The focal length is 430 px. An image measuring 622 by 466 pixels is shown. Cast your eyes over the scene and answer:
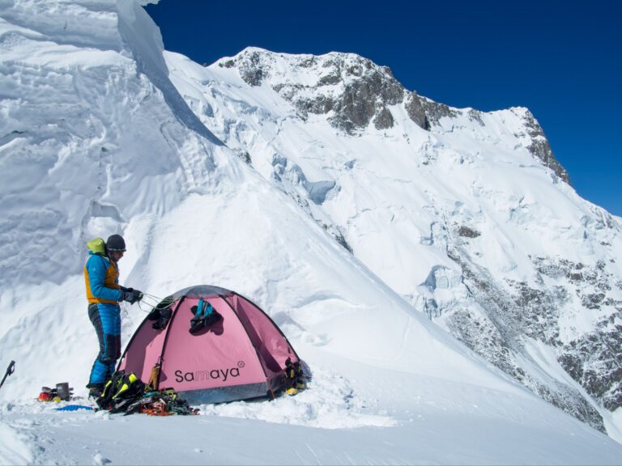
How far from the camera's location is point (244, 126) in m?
59.6

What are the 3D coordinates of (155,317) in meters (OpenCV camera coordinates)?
(-2.06, 1.12, 5.70)

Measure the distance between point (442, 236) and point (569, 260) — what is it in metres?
26.4

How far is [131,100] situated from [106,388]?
6.34 metres

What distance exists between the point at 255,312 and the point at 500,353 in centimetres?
5452

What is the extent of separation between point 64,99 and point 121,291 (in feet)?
15.4

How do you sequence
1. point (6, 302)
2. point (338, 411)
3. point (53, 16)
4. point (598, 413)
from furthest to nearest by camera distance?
point (598, 413) > point (53, 16) > point (6, 302) > point (338, 411)

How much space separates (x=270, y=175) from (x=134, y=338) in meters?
50.1

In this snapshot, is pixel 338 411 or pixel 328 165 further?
pixel 328 165

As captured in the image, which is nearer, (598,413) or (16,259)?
(16,259)

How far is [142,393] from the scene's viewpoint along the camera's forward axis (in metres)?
4.55

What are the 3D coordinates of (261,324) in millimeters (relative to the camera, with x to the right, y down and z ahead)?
(-706, 1303, 6113)

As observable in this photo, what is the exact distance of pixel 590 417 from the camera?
53.0 m

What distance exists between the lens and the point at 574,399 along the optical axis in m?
52.9

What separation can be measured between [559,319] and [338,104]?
2007 inches

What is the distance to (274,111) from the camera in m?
69.8

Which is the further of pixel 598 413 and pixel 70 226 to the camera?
pixel 598 413

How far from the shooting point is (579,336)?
223 ft

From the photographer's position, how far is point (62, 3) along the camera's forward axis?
8.59 meters

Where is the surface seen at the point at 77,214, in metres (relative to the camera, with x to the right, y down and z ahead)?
(-4.08, -0.32, 7.52)

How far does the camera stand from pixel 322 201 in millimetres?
61625

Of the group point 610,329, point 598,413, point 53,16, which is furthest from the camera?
point 610,329

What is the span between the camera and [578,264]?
239 ft
